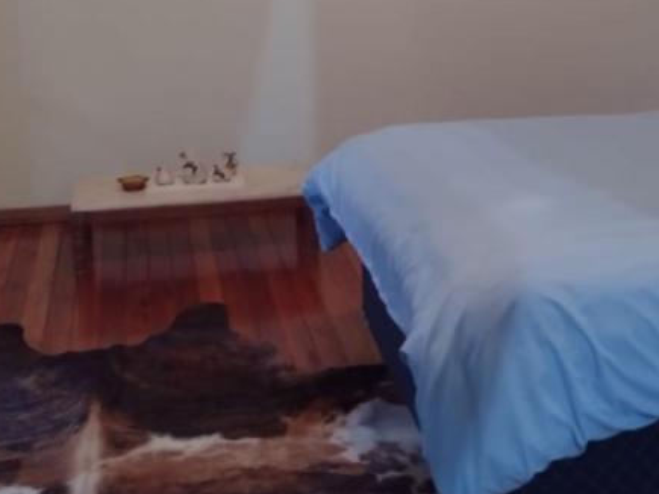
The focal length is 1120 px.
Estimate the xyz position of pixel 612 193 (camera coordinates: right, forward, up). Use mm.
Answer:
(599, 2323, 112)

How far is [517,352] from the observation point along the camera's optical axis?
185 centimetres

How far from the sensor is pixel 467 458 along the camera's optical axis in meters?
1.90

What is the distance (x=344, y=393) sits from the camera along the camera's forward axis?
9.75 ft

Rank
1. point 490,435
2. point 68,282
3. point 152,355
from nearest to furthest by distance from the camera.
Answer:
point 490,435
point 152,355
point 68,282

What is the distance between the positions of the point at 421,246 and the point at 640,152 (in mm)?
796

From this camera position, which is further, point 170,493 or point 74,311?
point 74,311

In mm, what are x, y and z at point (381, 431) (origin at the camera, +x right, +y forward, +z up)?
(129, 2772, -444)

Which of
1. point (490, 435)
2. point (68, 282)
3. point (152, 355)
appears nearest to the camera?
point (490, 435)

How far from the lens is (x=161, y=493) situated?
2564mm

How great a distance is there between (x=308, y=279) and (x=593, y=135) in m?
1.28

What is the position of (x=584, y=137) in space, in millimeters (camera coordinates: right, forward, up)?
(664, 2870, 286)

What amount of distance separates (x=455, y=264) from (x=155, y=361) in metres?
1.41

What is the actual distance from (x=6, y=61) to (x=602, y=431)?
309 cm

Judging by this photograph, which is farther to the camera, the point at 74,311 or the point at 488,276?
the point at 74,311

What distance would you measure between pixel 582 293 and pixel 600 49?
3.05 meters

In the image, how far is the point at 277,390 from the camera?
3.02m

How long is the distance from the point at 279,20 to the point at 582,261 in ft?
8.98

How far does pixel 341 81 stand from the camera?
4.53 metres

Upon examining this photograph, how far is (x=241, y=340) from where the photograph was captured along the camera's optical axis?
11.0ft

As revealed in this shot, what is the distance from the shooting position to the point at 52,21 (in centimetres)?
429

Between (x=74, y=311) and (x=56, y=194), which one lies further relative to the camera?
(x=56, y=194)

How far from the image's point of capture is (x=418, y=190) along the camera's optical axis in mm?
2464
